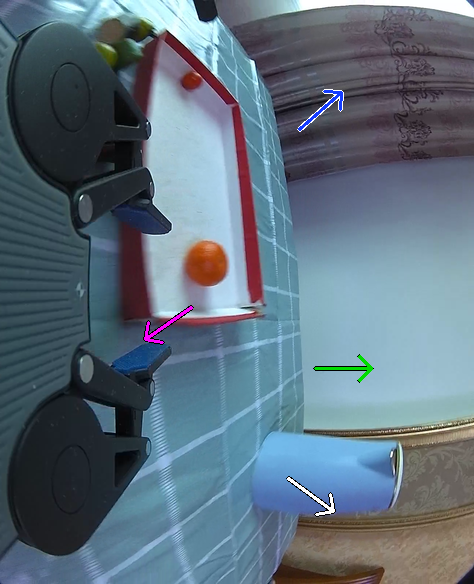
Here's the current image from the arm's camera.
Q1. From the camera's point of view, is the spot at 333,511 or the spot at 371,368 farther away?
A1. The spot at 371,368

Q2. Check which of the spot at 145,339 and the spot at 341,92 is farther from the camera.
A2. The spot at 341,92

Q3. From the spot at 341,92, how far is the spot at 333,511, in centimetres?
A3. 130.3 centimetres

